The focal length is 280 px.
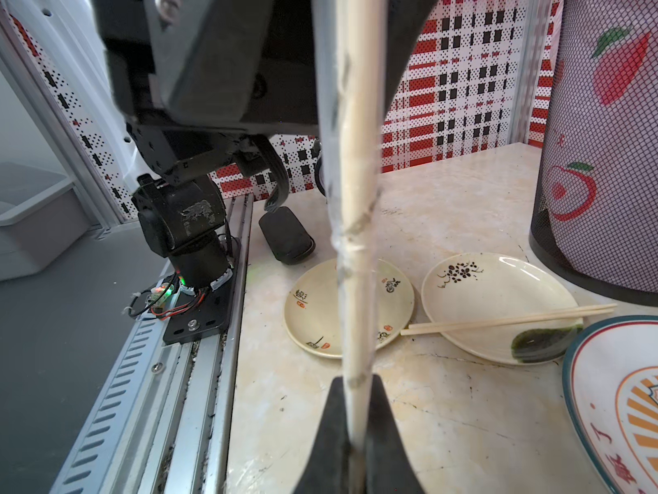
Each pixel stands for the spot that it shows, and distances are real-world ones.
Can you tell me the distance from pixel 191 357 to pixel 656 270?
0.49 meters

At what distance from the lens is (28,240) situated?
49.6cm

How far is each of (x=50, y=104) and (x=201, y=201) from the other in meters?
0.46

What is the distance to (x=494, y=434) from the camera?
0.666 ft

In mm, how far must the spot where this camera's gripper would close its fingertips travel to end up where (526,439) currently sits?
191

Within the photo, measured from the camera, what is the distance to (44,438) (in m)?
0.27

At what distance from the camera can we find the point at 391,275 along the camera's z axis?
35.0 cm

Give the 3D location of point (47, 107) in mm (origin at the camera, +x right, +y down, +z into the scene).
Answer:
(-496, -232, 535)

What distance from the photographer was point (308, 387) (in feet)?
0.86

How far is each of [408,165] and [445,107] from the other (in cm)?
15.7

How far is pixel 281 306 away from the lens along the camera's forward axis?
0.36 m

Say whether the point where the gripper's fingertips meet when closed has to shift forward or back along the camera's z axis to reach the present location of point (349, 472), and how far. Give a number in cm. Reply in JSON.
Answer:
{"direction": "back", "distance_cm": 2.6}

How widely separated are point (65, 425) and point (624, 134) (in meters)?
0.56

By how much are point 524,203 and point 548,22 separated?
18.03 inches

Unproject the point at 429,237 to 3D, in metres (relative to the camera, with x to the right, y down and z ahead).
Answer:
(0.160, -0.014, 0.425)

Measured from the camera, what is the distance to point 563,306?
0.870 ft

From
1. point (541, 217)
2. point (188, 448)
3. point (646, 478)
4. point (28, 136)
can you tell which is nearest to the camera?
point (646, 478)

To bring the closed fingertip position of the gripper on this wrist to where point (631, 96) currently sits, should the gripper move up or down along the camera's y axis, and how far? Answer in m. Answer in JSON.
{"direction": "up", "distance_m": 0.166}

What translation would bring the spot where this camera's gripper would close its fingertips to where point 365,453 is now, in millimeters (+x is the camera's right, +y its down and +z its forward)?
(0, -2, -27)

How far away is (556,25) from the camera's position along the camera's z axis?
1.898 feet

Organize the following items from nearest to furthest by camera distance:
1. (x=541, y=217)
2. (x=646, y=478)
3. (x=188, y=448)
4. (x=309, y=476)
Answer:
1. (x=309, y=476)
2. (x=646, y=478)
3. (x=188, y=448)
4. (x=541, y=217)

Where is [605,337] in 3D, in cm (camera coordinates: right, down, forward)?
(24.8, 7.6, 22.7)

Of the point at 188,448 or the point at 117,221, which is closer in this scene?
the point at 188,448

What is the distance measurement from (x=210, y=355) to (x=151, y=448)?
8.4cm

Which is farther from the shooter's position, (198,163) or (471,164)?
(471,164)

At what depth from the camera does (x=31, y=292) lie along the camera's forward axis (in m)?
0.47
